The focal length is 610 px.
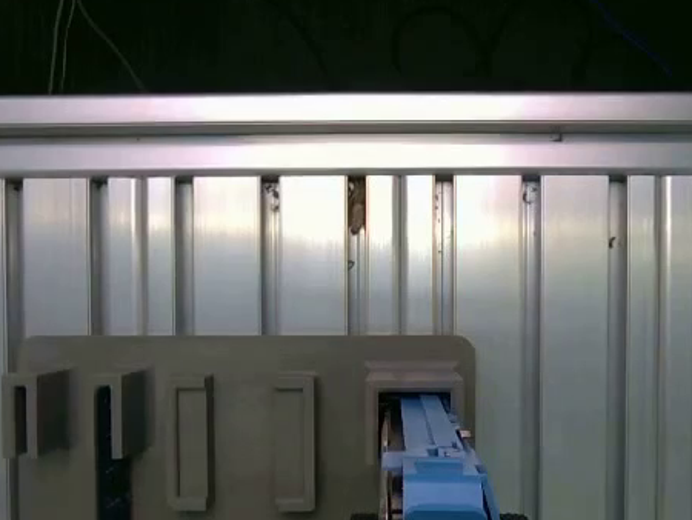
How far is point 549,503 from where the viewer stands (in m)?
0.270

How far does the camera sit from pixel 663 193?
27.4cm

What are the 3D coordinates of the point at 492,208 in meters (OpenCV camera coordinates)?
(0.068, -0.024, 0.280)

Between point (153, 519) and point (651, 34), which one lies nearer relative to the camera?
point (153, 519)

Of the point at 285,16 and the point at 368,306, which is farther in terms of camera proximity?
the point at 285,16

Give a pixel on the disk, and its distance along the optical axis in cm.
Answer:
[440, 491], 12.8 cm

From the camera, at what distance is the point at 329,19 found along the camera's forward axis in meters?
1.150

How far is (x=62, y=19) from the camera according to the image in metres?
1.212

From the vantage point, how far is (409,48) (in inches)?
44.43

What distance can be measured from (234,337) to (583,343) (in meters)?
0.160

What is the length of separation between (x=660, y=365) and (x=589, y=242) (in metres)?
0.067

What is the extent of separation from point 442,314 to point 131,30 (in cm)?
110.9

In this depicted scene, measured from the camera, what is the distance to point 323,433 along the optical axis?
0.882 feet

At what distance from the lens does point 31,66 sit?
3.968 feet

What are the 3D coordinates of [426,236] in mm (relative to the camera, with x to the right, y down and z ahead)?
(38, -11, 283)

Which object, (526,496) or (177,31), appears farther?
(177,31)

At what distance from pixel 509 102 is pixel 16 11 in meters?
1.229

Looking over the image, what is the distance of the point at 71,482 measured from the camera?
0.924ft
